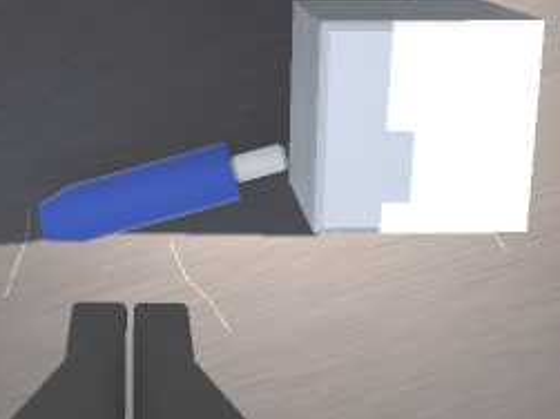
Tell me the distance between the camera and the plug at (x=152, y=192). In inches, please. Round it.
8
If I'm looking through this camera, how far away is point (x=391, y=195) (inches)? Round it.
7
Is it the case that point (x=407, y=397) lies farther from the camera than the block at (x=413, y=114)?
yes
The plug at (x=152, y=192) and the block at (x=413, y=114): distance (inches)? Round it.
2
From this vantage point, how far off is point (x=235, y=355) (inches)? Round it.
9
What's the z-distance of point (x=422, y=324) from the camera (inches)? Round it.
9
